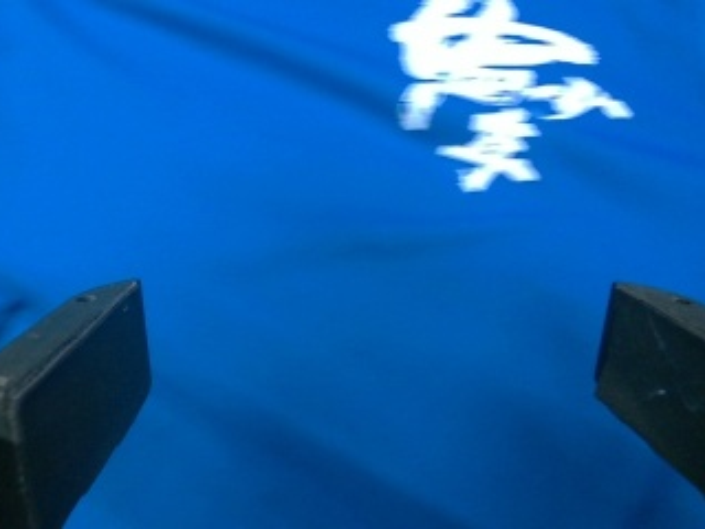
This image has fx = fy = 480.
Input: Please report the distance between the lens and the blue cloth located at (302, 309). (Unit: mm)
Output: About 132 millimetres.
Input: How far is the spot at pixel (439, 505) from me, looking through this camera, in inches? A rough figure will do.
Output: About 4 inches.
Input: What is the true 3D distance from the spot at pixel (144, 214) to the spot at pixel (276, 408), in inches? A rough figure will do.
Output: About 3 inches.
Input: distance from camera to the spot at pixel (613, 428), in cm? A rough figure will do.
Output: About 12 centimetres.
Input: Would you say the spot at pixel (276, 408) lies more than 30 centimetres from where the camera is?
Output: No.
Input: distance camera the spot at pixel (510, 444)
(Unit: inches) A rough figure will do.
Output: About 5 inches.
